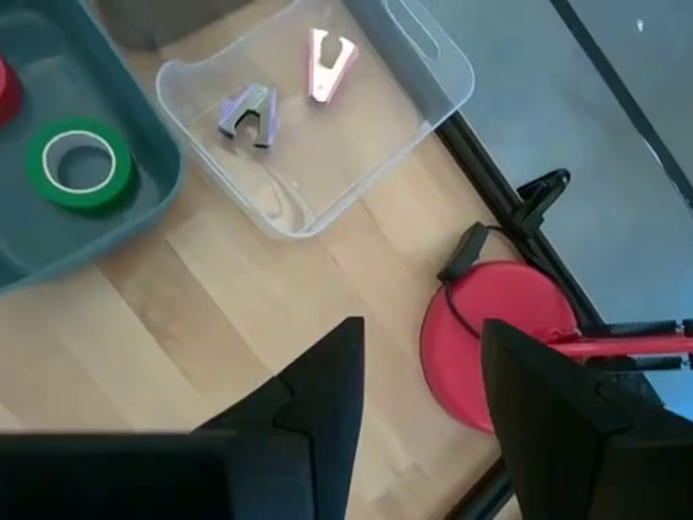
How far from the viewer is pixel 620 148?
158.6 cm

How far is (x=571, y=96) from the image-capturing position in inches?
61.48

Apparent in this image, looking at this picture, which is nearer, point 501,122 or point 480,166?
point 480,166

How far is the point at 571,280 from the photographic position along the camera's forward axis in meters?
0.42

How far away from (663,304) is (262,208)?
5.491 ft

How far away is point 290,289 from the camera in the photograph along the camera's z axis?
37.4 cm

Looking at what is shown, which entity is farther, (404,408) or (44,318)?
(404,408)

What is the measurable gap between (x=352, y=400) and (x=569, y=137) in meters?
1.69

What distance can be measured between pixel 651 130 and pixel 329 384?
6.551ft

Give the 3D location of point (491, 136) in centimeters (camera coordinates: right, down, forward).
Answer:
(46.1, -39.1, 145.0)

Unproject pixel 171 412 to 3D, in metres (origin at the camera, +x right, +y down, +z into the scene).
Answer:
(-0.123, 0.108, 0.341)

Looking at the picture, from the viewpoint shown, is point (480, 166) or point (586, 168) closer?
point (480, 166)

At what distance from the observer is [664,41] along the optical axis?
67.61 inches

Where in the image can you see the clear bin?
(357, 130)

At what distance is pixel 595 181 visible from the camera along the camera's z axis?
153.7cm

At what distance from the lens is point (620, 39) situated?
165.9 centimetres

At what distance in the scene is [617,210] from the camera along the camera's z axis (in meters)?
1.55

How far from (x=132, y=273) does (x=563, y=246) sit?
1409 millimetres
